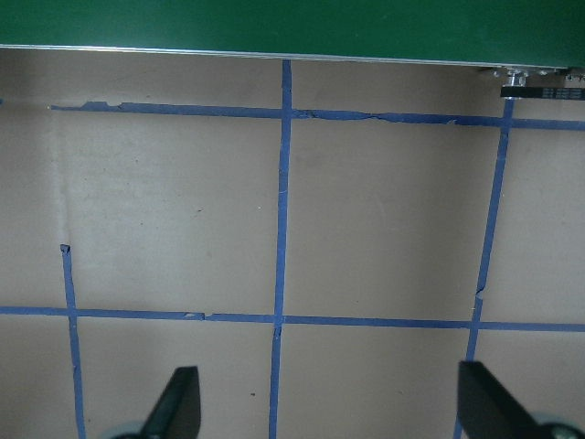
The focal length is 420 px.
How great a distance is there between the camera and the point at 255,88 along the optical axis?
0.445 metres

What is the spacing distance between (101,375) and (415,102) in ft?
1.614

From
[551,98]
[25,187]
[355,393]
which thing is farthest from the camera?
[355,393]

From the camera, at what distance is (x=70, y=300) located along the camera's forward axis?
499 mm

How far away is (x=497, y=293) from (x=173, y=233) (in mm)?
387

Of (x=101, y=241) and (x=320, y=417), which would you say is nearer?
(x=101, y=241)

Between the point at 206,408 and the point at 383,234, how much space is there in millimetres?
313

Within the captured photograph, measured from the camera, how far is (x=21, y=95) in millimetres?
444

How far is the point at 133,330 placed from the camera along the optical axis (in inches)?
20.07

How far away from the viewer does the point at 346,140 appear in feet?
1.505

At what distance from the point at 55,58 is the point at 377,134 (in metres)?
0.347

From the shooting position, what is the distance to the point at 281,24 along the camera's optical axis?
365 millimetres

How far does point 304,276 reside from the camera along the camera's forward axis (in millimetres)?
496

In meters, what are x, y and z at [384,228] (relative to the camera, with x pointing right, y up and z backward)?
(0.101, -0.011, -0.483)

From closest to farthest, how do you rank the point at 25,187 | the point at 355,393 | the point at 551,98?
1. the point at 551,98
2. the point at 25,187
3. the point at 355,393

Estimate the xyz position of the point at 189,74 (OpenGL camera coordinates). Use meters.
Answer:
(-0.111, 0.151, -0.441)

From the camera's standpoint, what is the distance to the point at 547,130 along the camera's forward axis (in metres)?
0.459

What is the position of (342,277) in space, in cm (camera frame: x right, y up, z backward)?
(5.4, -6.9, -49.6)

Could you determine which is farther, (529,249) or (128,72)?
(529,249)

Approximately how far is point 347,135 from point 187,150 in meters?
0.174

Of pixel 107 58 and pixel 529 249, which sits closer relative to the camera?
pixel 107 58

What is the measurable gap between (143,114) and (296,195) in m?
0.185

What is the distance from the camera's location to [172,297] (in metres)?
0.500
